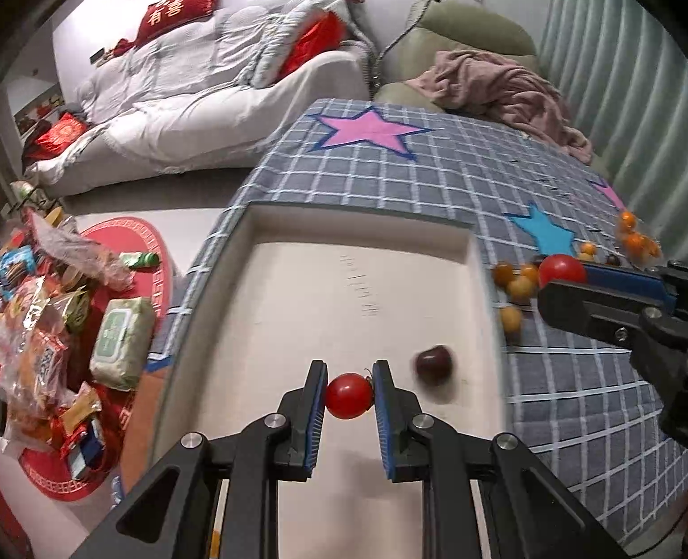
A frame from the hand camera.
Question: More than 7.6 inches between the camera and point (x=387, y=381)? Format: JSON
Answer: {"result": false}

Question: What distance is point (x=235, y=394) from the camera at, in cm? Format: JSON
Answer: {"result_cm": 16.6}

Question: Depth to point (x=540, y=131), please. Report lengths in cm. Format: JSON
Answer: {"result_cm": 67.7}

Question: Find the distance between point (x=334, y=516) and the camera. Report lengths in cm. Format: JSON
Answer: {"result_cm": 12.0}

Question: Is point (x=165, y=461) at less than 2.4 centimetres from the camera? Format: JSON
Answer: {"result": false}

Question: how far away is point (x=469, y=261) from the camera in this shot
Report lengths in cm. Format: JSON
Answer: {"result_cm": 23.0}

